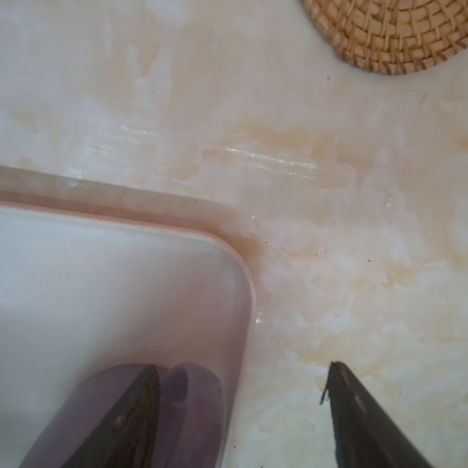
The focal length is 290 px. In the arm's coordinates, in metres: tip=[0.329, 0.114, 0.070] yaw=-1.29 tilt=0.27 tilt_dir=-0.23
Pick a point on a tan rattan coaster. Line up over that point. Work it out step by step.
Tan rattan coaster: at (396, 17)
Spot straight below the gripper: (228, 299)
Gap right in the image ≈ 0.072 m
Gap up in the image ≈ 0.121 m
Image right, in the arm's axes = (cos(yaw), sin(yaw)) = (cos(-1.29), sin(-1.29)) = (0.277, -0.961)
Image up, in the arm's axes = (-sin(yaw), cos(yaw)) = (0.961, 0.277)
Move = gap right · image right + gap up · image up = 0.072 · (0.277, -0.961) + 0.121 · (0.961, 0.277) = (0.136, -0.036) m
Goal = tip + move = (0.329, 0.114) + (0.136, -0.036) = (0.465, 0.078) m
Distance to move = √(0.136² + (-0.036)²) = 0.141 m
Already lined up (within 0.02 m)? 0.141 ≥ 0.02, so no
